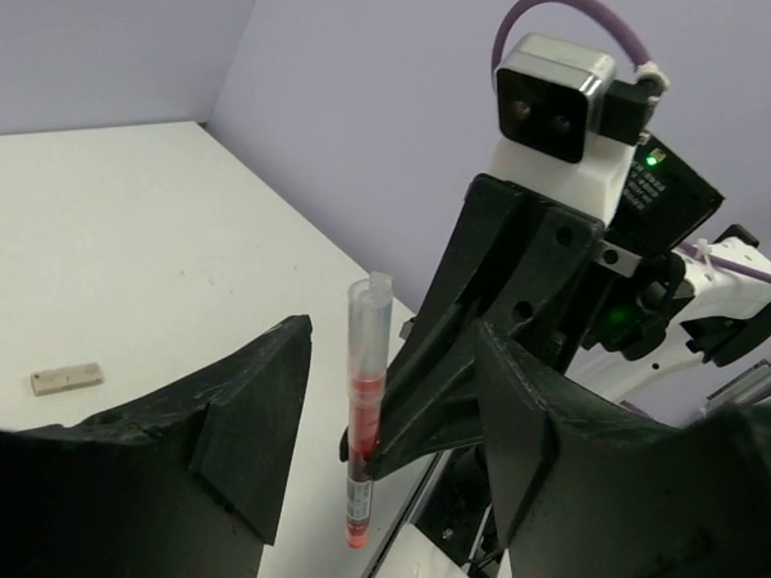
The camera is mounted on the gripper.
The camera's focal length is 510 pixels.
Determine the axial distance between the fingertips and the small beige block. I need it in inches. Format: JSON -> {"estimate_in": 5.3}
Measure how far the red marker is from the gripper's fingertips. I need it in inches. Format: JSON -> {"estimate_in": 0.9}
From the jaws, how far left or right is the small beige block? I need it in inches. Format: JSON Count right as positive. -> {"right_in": -12.3}
